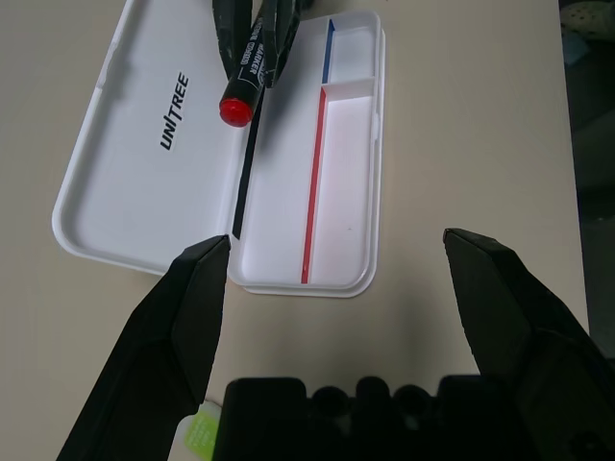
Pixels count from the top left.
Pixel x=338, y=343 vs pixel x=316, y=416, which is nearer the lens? pixel x=316, y=416
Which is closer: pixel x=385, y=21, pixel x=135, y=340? pixel x=135, y=340
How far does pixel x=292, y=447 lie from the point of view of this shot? 5.6 cm
